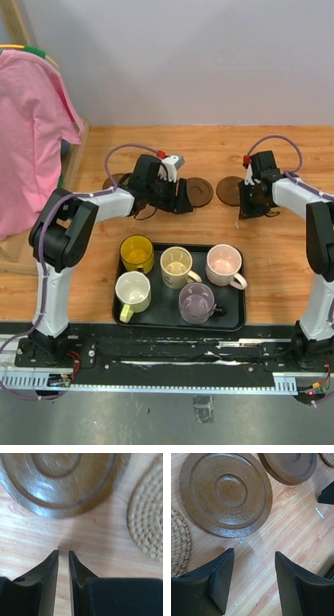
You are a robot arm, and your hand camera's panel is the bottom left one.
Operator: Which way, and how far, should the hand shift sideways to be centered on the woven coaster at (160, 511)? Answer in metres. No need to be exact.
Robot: 0.08 metres to the right.
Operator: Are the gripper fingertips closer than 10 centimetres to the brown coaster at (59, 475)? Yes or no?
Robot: Yes.
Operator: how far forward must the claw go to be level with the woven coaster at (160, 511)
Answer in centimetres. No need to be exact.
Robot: 1 centimetre.
